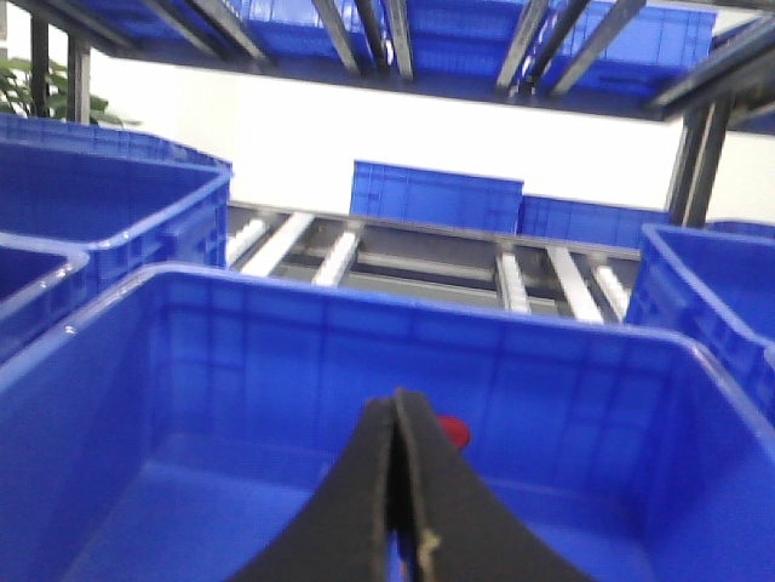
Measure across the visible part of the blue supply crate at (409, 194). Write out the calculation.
Actual size ≈ 43.5 cm
Edge pixels: (353, 187), (518, 207)
Size in pixels = sqrt((518 - 353)^2 + (207 - 187)^2) = 166 px
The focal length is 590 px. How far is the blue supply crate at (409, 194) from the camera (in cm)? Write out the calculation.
Depth = focal length * actual size / size in pixels = 590 * 43.5 / 166 = 154.6 cm
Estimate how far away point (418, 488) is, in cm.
8.1
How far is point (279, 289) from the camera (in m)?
0.463
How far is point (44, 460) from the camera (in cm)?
35.8
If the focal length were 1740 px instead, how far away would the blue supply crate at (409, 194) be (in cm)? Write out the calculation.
Depth = focal length * actual size / size in pixels = 1740 * 43.5 / 166 = 456.0 cm
